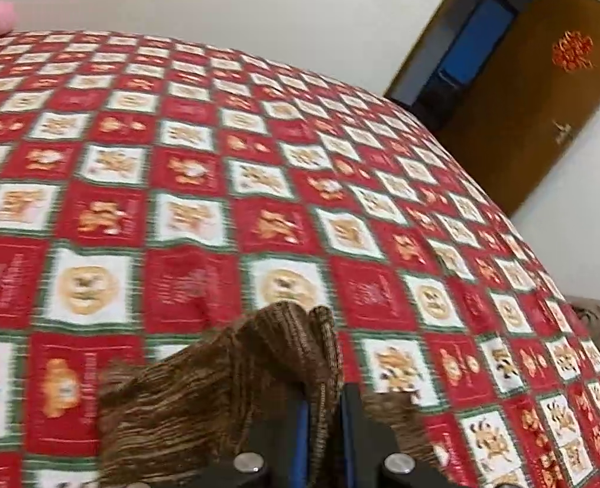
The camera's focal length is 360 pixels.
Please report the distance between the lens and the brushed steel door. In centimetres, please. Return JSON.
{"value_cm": null}
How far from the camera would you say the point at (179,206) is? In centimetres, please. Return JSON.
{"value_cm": 38.1}
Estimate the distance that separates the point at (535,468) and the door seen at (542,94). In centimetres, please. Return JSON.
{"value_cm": 253.4}
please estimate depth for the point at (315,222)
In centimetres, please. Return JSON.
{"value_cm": 43.9}
